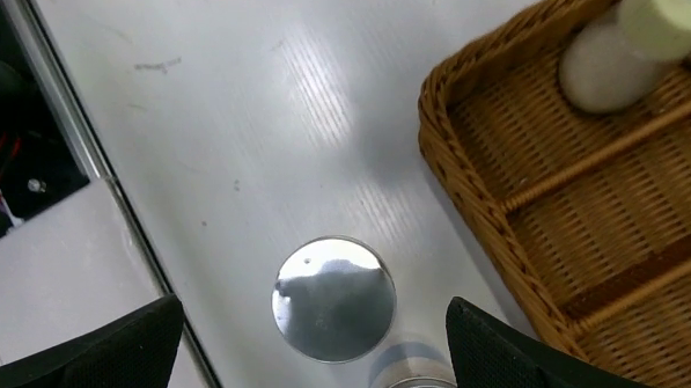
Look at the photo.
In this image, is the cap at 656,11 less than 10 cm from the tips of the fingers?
no
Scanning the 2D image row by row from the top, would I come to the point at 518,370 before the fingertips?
no
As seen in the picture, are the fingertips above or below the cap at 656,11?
below
